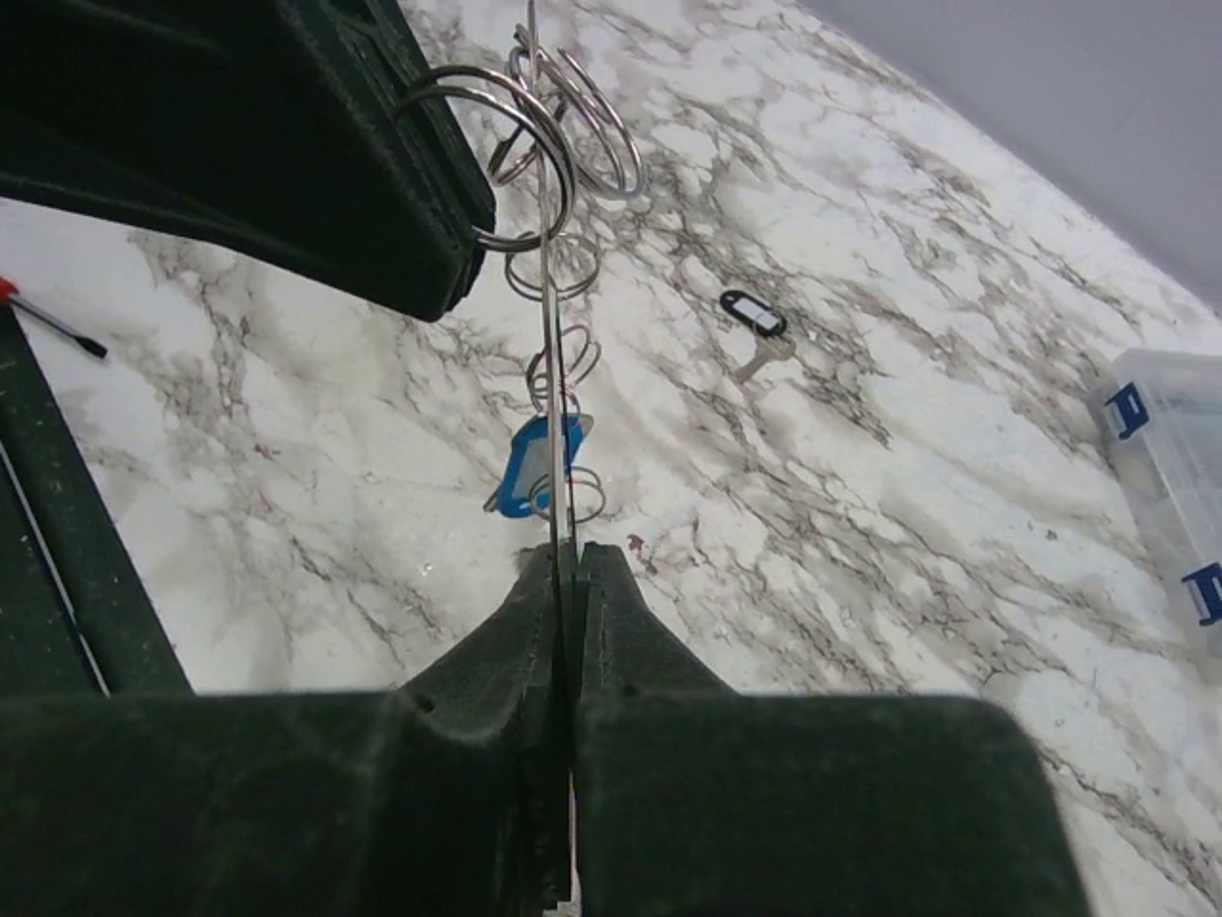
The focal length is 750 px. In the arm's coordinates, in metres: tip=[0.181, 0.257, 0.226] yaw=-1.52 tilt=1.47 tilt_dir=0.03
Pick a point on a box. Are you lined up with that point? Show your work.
Box: at (1159, 402)
Going straight down, the gripper lands at: (535, 782)
Offset right in the picture: about 0.356 m
Offset up in the picture: about 0.206 m
Picture right, in the arm's axes = (cos(yaw), sin(yaw)) = (cos(-1.52), sin(-1.52)) = (0.051, -0.999)
Picture up, in the arm's axes = (-sin(yaw), cos(yaw)) = (0.999, 0.051)
Move = offset right * picture right + offset up * picture up = 0.356 * (0.051, -0.999) + 0.206 * (0.999, 0.051) = (0.224, -0.345) m
Target = tip + move = (0.181, 0.257) + (0.224, -0.345) = (0.405, -0.088) m
Distance to move = sqrt(0.224^2 + (-0.345)^2) = 0.411 m
Lined up (within 0.02 m)? 0.411 >= 0.02, so no
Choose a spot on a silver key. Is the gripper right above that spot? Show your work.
Silver key: at (770, 348)
Going straight down, the gripper lands at: (535, 782)
Offset right in the picture: about 0.135 m
Offset up in the picture: about 0.259 m
Picture right, in the arm's axes = (cos(yaw), sin(yaw)) = (cos(-1.52), sin(-1.52)) = (0.051, -0.999)
Picture up, in the arm's axes = (-sin(yaw), cos(yaw)) = (0.999, 0.051)
Move = offset right * picture right + offset up * picture up = 0.135 * (0.051, -0.999) + 0.259 * (0.999, 0.051) = (0.266, -0.122) m
Target = tip + move = (0.181, 0.257) + (0.266, -0.122) = (0.447, 0.135) m
Distance to move = sqrt(0.266^2 + (-0.122)^2) = 0.293 m
Lined up (within 0.02 m)? 0.293 >= 0.02, so no
